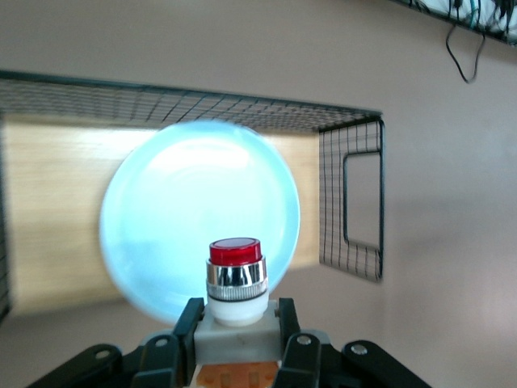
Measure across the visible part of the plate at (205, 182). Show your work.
Real span ≈ 20.0 cm
Opposite edges: (101, 248), (294, 183)
Span in pixels = √((294 − 101)² + (248 − 183)²) = 204 px
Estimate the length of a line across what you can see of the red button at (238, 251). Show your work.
Real span ≈ 2.2 cm
Opposite edges: (210, 251), (260, 251)
Span in pixels = 260 − 210 = 50 px
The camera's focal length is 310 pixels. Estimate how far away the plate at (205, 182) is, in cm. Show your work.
Distance from the camera = focal length × real span ÷ span in pixels = 310 × 20.0 ÷ 204 = 30.4 cm
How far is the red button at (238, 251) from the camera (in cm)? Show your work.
Distance from the camera = focal length × real span ÷ span in pixels = 310 × 2.2 ÷ 50 = 13.6 cm
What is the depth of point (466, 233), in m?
0.801
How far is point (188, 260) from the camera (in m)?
0.301
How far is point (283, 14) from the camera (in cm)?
50.4
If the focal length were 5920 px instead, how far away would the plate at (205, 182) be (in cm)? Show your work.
Distance from the camera = focal length × real span ÷ span in pixels = 5920 × 20.0 ÷ 204 = 580.4 cm
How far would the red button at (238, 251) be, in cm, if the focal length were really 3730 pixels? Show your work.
Distance from the camera = focal length × real span ÷ span in pixels = 3730 × 2.2 ÷ 50 = 164.1 cm
